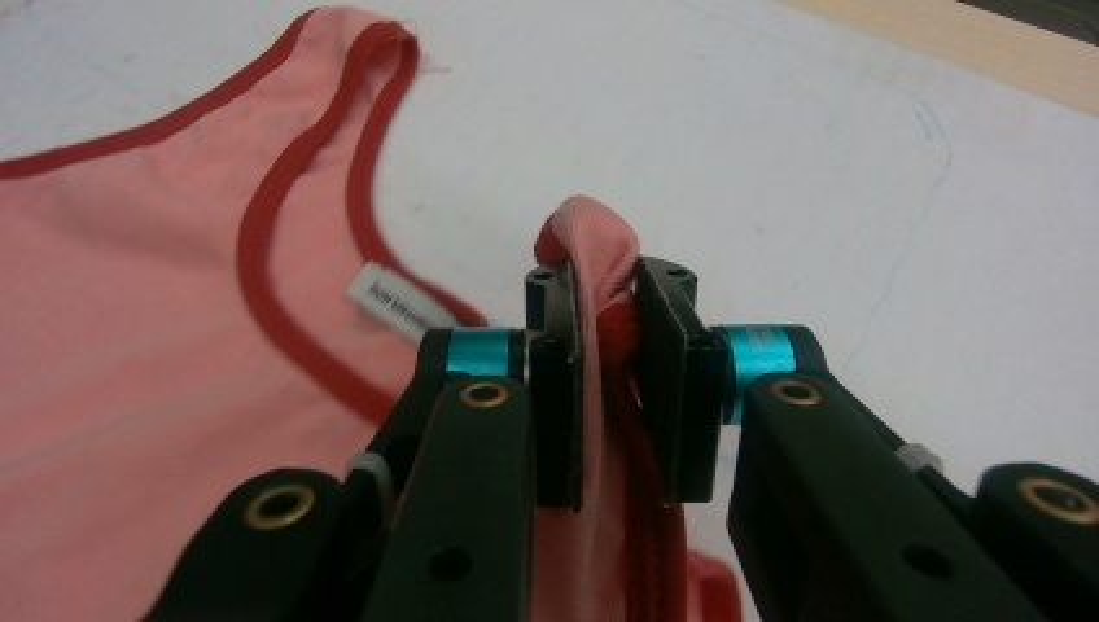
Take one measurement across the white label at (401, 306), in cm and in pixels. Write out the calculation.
Actual span ≈ 1.5 cm
Edge pixels: (389, 325), (414, 289)
Span in the image = √((414 − 389)² + (325 − 289)²) = 44 px
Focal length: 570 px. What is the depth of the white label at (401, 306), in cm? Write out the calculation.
Distance from the camera = focal length × actual span / span in the image = 570 × 1.5 / 44 = 19.4 cm
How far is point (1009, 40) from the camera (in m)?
0.24
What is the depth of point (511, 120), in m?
0.23
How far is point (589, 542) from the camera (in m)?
0.09
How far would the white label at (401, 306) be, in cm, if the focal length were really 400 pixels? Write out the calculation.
Distance from the camera = focal length × actual span / span in the image = 400 × 1.5 / 44 = 13.6 cm
